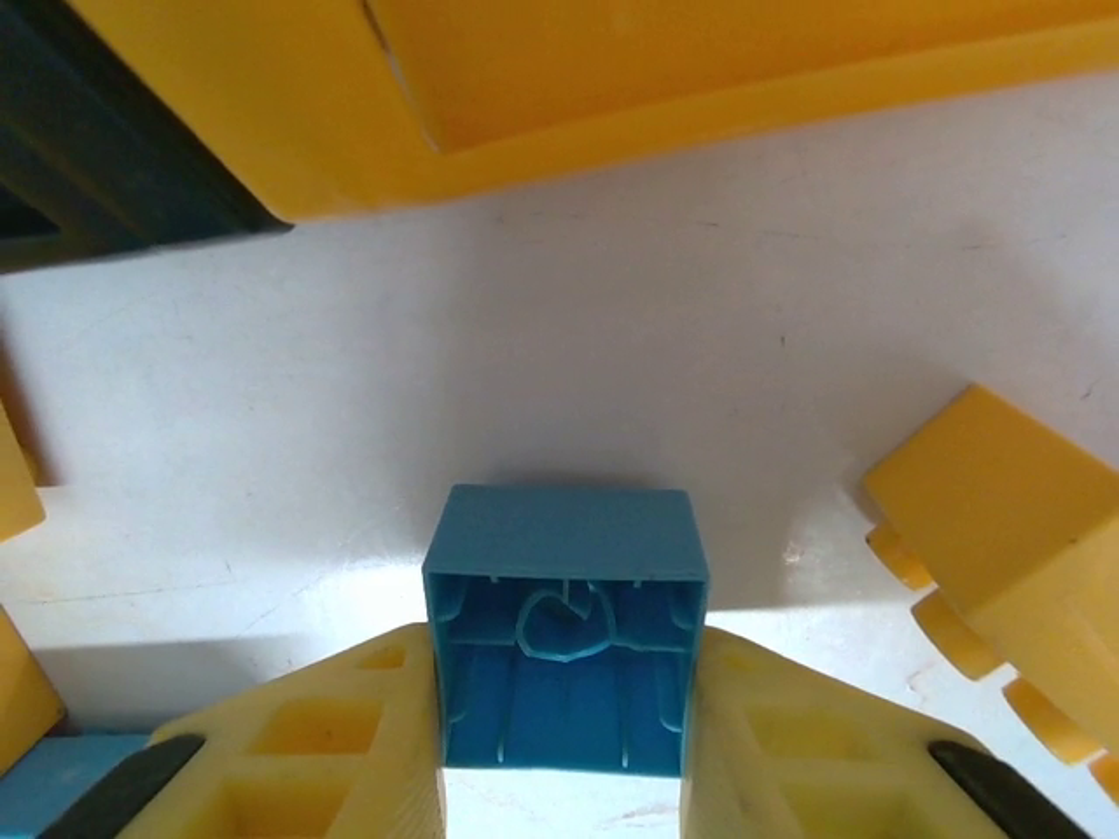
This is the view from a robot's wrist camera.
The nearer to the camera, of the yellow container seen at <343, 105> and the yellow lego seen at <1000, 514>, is the yellow container.
